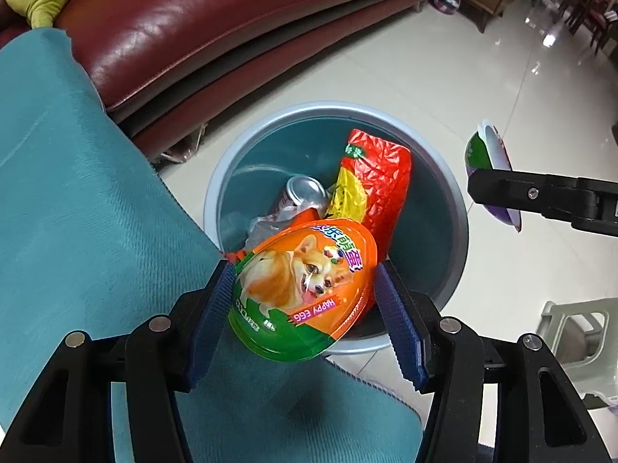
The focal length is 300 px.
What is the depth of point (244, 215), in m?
0.312
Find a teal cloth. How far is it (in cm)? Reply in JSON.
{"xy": [68, 194], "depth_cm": 15.1}
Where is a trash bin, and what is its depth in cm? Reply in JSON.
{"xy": [438, 169], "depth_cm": 27.0}
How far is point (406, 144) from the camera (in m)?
0.290
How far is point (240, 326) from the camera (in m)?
0.105
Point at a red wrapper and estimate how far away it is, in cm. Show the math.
Position in the image: (375, 179)
Edge pixels: (335, 183), (403, 206)
Size in pixels = sqrt((403 - 335)**2 + (206 - 183)**2) = 72 px
Real size ~ 7.1 cm
Depth = focal length * real size / size in pixels = 300 * 7.1 / 72 = 29.6 cm
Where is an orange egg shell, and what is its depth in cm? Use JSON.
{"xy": [302, 291], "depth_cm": 9.8}
